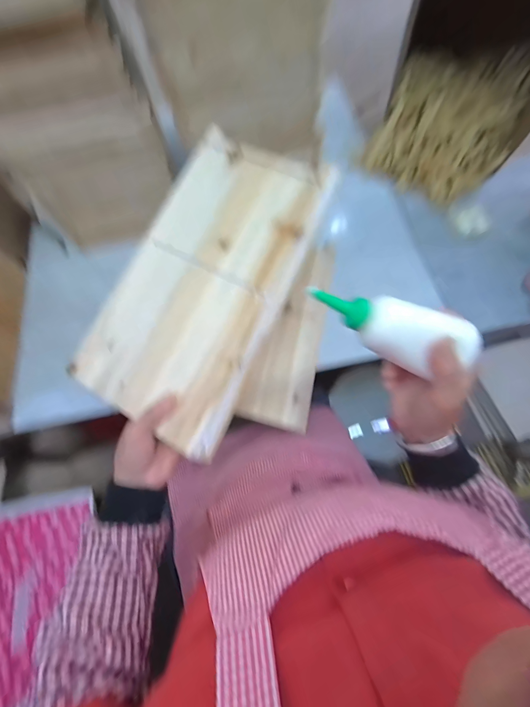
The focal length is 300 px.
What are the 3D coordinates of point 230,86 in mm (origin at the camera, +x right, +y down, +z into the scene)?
(-50, -390, 436)

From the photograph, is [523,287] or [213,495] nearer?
[213,495]

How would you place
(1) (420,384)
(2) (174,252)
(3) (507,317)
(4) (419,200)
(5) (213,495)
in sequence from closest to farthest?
1. (1) (420,384)
2. (2) (174,252)
3. (5) (213,495)
4. (3) (507,317)
5. (4) (419,200)

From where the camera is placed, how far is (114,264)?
2.201 ft

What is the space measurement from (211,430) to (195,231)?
243mm

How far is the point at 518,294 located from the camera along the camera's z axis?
57.1cm

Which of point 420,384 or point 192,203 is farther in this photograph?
point 192,203

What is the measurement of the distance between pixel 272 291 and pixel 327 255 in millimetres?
301

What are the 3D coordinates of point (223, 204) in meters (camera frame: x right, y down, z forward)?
(-0.052, -0.184, 0.370)

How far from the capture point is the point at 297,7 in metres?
0.373

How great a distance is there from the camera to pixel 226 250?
1.188ft

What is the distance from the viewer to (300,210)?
1.141ft

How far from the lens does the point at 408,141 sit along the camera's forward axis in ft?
2.082

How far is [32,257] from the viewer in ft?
2.036

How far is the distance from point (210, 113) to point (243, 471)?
1.909 feet

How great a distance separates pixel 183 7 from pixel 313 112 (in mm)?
223

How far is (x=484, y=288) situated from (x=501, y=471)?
0.555 m

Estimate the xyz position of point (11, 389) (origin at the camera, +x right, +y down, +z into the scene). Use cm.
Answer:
(-44.5, 6.3, 52.5)

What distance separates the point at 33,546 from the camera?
0.692 meters

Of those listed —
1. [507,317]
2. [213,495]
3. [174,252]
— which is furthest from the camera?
[507,317]

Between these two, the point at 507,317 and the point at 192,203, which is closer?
the point at 192,203

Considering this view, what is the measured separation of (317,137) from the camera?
21.16 inches

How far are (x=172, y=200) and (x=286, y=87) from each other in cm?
25.5
